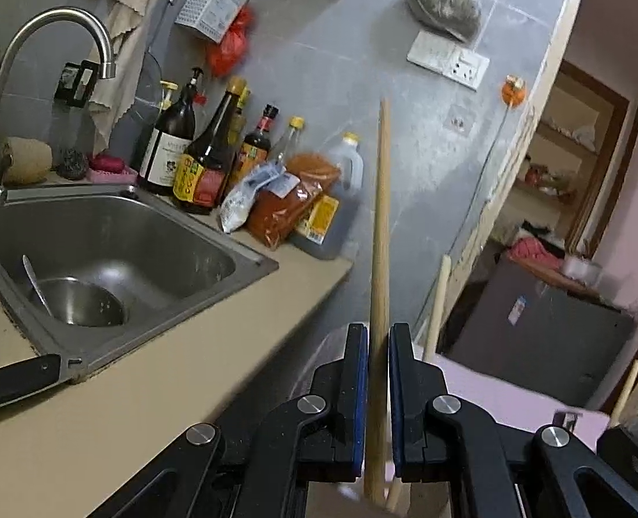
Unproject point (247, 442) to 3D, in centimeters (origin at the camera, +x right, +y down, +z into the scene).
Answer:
(-1.8, 4.3, 7.5)

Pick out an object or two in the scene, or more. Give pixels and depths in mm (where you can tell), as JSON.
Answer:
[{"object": "long wooden stick", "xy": [381, 222]}, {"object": "steel sink", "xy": [99, 252], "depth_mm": 556}]

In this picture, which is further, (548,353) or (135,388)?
(548,353)

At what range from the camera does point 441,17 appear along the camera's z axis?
58.0 cm

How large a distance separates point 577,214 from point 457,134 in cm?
153.7

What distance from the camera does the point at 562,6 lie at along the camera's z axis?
0.546m

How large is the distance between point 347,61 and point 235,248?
482 mm

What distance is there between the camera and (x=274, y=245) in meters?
0.654

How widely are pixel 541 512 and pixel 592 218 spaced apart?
2.156 metres

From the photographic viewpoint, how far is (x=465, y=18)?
1.867 ft

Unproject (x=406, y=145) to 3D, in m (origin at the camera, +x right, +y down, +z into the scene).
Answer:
(0.183, -0.241, 0.715)

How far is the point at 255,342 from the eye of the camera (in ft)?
1.175

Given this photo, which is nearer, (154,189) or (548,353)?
(154,189)

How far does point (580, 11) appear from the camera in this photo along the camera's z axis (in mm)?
1234

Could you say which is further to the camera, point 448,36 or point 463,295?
point 463,295

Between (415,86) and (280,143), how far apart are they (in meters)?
0.323

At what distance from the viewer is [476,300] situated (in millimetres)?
1563

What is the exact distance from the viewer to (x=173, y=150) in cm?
63.3
